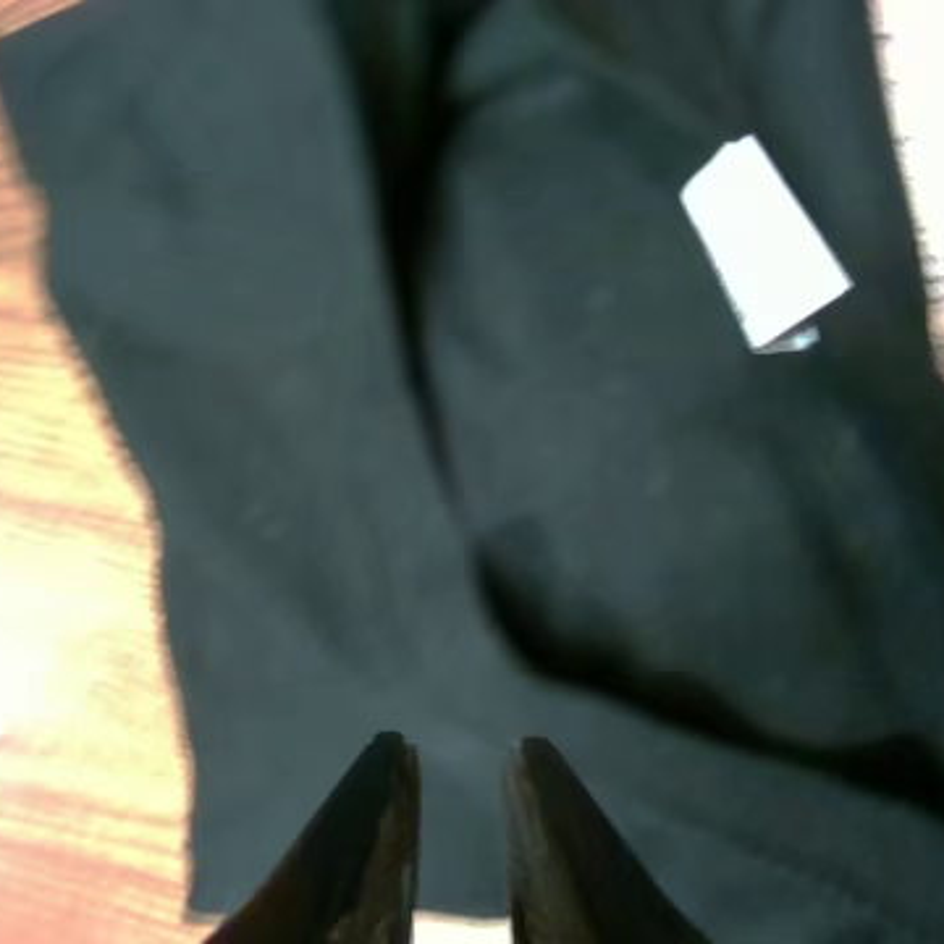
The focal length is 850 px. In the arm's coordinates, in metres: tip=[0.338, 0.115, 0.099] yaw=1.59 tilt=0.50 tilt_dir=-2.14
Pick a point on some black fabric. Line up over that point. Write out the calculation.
Black fabric: pixel (649, 546)
Going straight down, the gripper lands at: (650, 560)
Error right in the picture ≈ 0.000 m
Error up in the picture ≈ 0.004 m
Picture right, in the arm's axes = (cos(yaw), sin(yaw)) = (cos(1.59), sin(1.59)) = (-0.019, 1.000)
Picture up, in the arm's axes = (-sin(yaw), cos(yaw)) = (-1.000, -0.019)
Move = error right × picture right + error up × picture up = 0.000 × (-0.019, 1.000) + 0.004 × (-1.000, -0.019) = (-0.004, 0.000) m
New position = tip + move = (0.338, 0.115) + (-0.004, 0.000) = (0.334, 0.115) m
Distance to move = √((-0.004)² + 0.000²) = 0.004 m
Lined up before moving (within 0.02 m)? 0.004 < 0.02, so yes
